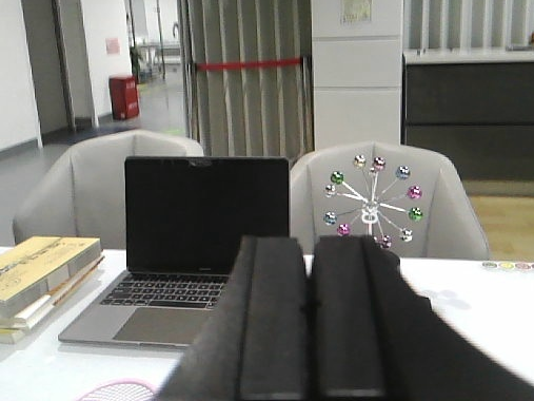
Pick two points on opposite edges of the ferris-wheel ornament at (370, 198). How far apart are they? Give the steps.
True size ≈ 16.7 cm
Edge pixels: (326, 186), (422, 213)
Size in the image = sqrt((422 - 326)^2 + (213 - 186)^2) = 100 px
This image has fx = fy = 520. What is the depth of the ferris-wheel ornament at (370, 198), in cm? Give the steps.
Depth = focal length * true size / size in the image = 520 * 16.7 / 100 = 86.8 cm
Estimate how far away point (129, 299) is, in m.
0.842
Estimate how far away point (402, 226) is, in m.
1.065
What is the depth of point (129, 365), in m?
0.696
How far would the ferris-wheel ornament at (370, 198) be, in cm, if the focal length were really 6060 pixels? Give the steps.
Depth = focal length * true size / size in the image = 6060 * 16.7 / 100 = 1012.0 cm
